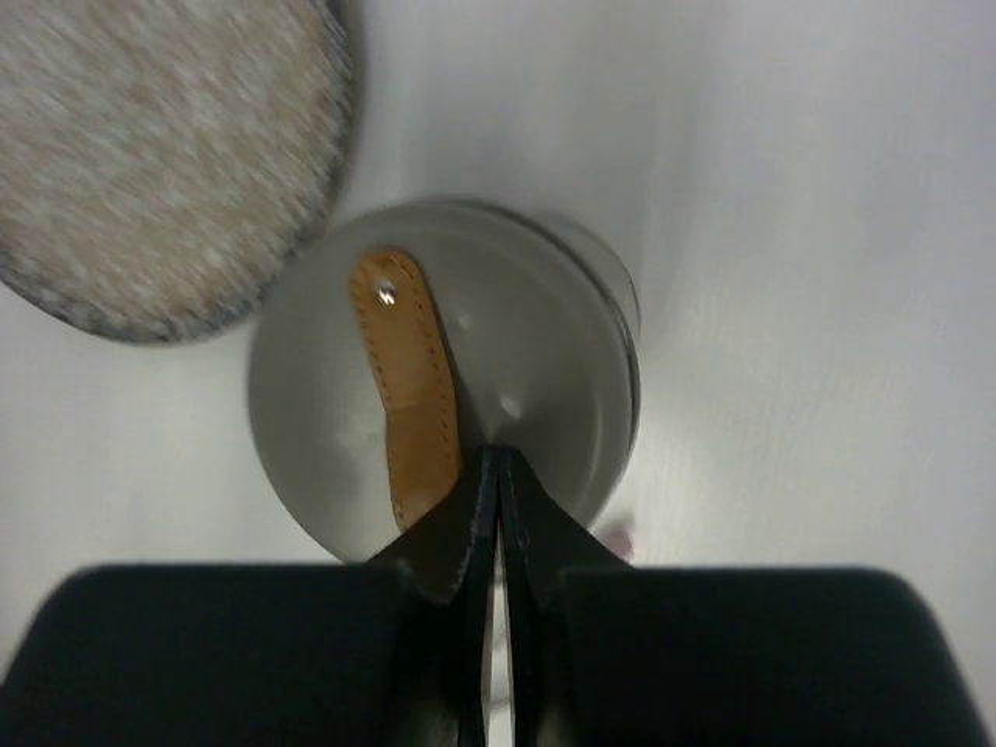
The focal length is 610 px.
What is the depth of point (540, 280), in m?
0.14
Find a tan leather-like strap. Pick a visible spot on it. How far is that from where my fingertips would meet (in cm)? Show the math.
Where the fingertips would meet: at (497, 459), depth ≈ 14.9 cm
Tan leather-like strap: at (392, 302), depth ≈ 14.9 cm
Forward = object depth - fingertip depth = 14.9 - 14.9 = 0.0 cm
Right of the fingertips ≈ -2.5 cm
Down from the fingertips ≈ -3.8 cm
Total distance = √(forward² + right² + down²) = √(0.0² + (-2.5)² + (-3.8)²) = 4.5 cm
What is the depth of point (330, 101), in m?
0.29
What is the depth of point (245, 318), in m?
0.32
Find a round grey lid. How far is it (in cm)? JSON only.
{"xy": [540, 354], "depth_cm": 14.6}
